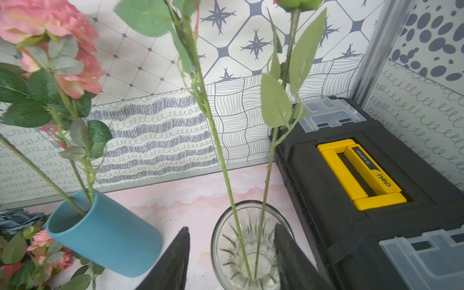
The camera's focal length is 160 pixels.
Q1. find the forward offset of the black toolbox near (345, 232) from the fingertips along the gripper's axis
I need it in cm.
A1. 8.6 centimeters.

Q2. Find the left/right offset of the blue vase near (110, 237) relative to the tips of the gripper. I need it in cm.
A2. Left 19.9 centimeters.

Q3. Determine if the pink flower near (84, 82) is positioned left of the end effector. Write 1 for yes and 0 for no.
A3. 1

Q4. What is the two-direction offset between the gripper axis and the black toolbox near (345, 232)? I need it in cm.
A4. Right 15.8 centimeters, down 11.5 centimeters.

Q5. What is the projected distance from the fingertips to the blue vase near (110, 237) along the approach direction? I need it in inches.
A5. 4.3 inches.

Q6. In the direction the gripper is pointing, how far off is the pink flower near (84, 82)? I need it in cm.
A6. 14.5 centimeters.

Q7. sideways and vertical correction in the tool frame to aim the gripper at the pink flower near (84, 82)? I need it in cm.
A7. Left 18.0 centimeters, up 6.0 centimeters.

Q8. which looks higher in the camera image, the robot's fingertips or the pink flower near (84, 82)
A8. The pink flower near (84, 82).

